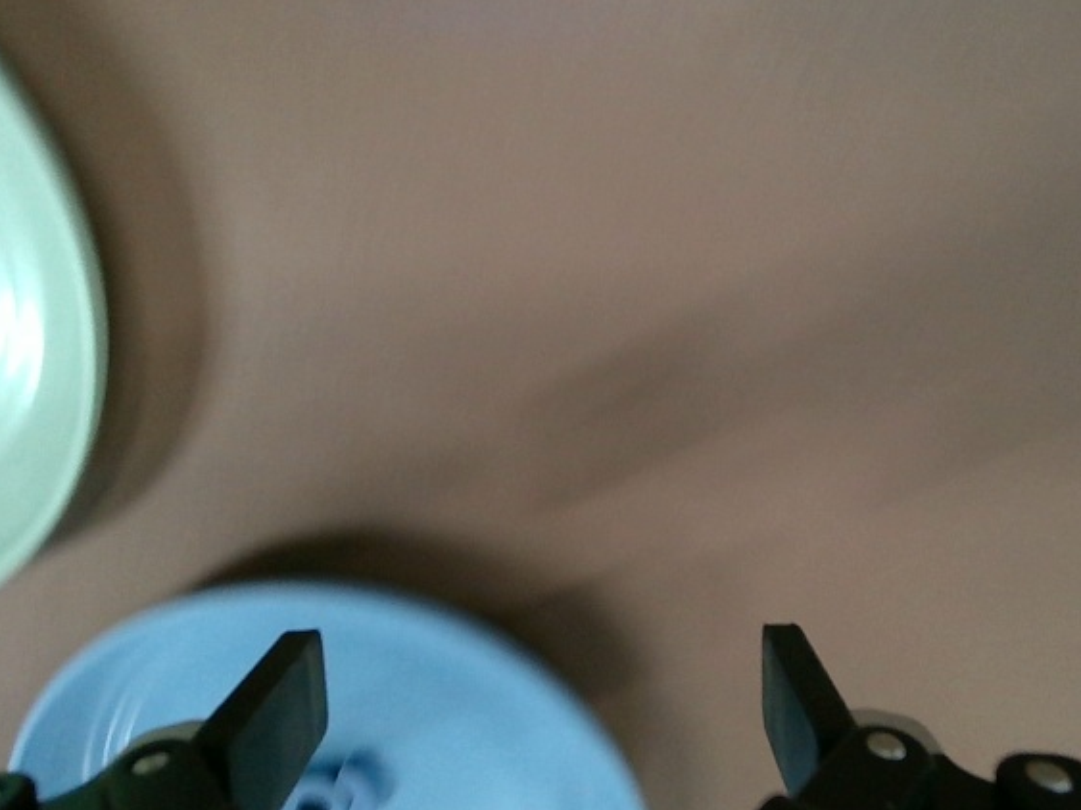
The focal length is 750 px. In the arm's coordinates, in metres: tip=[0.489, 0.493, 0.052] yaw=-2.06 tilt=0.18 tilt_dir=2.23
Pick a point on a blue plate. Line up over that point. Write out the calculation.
Blue plate: pixel (452, 730)
Spot straight below the gripper: (571, 514)
Offset right in the image ≈ -0.041 m
Offset up in the image ≈ -0.075 m
Image right, in the arm's axes = (cos(yaw), sin(yaw)) = (cos(-2.06), sin(-2.06)) = (-0.470, -0.883)
Image up, in the arm's axes = (-sin(yaw), cos(yaw)) = (0.883, -0.470)
Move = offset right · image right + offset up · image up = -0.041 · (-0.470, -0.883) + (-0.075) · (0.883, -0.470) = (-0.047, 0.071) m
Goal = tip + move = (0.489, 0.493) + (-0.047, 0.071) = (0.442, 0.564) m
Distance to move = √((-0.047)² + 0.071²) = 0.085 m
Lined up before the move (within 0.02 m)? 0.085 ≥ 0.02, so no
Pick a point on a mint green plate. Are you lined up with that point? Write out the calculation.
Mint green plate: pixel (39, 277)
Spot straight below the gripper: (571, 514)
Offset right in the image ≈ -0.143 m
Offset up in the image ≈ 0.072 m
Image right, in the arm's axes = (cos(yaw), sin(yaw)) = (cos(-2.06), sin(-2.06)) = (-0.470, -0.883)
Image up, in the arm's axes = (-sin(yaw), cos(yaw)) = (0.883, -0.470)
Move = offset right · image right + offset up · image up = -0.143 · (-0.470, -0.883) + 0.072 · (0.883, -0.470) = (0.131, 0.092) m
Goal = tip + move = (0.489, 0.493) + (0.131, 0.092) = (0.620, 0.585) m
Distance to move = √(0.131² + 0.092²) = 0.160 m
Lined up (within 0.02 m)? 0.160 ≥ 0.02, so no
